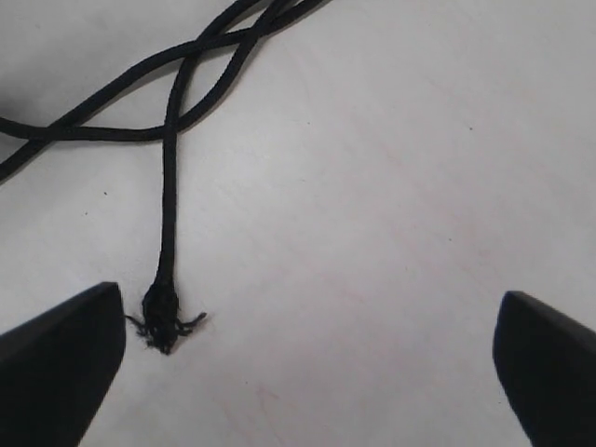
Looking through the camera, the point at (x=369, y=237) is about 25.2 cm away.
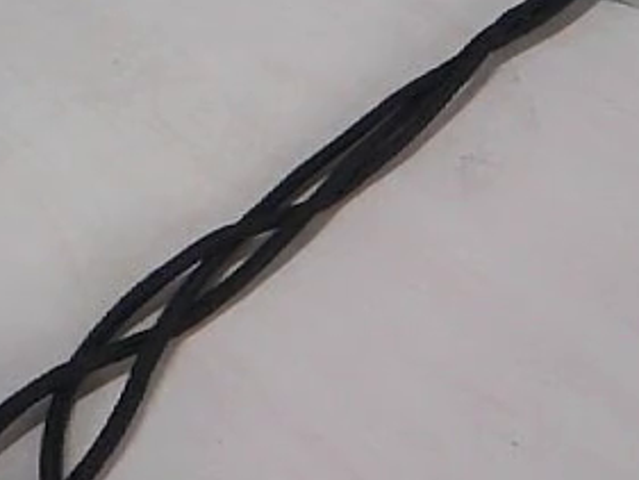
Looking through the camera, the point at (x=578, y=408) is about 39.3 cm away.
